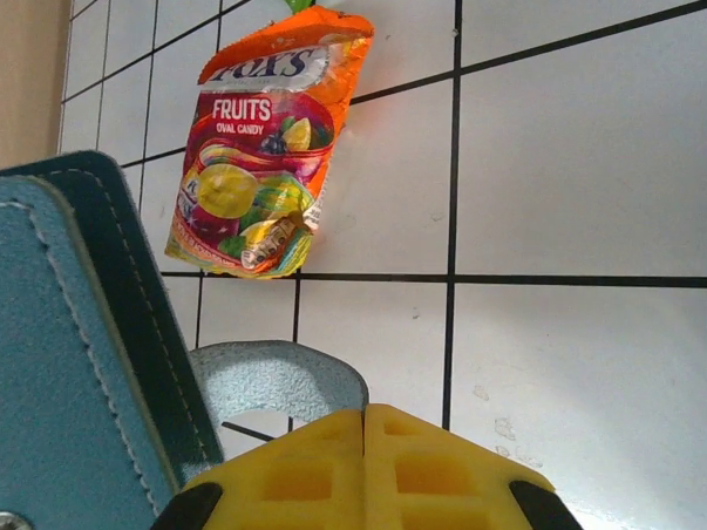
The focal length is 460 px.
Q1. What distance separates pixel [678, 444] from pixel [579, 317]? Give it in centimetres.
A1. 5.3

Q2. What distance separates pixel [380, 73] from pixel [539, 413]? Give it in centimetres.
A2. 18.7

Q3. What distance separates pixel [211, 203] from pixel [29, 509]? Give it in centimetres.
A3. 20.8

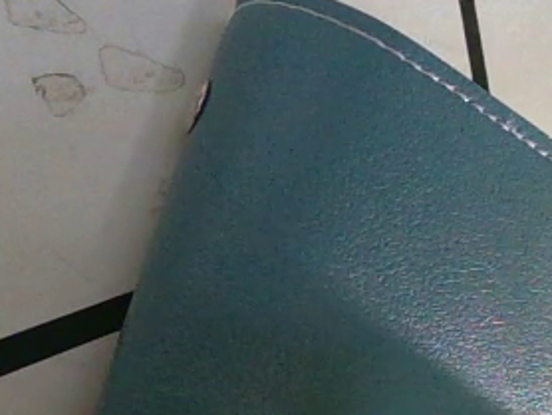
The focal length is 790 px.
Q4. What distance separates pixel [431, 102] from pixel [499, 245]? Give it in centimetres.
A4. 2.3

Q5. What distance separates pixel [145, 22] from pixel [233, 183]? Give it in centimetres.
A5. 2.5

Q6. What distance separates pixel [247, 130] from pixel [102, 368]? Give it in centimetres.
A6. 3.3

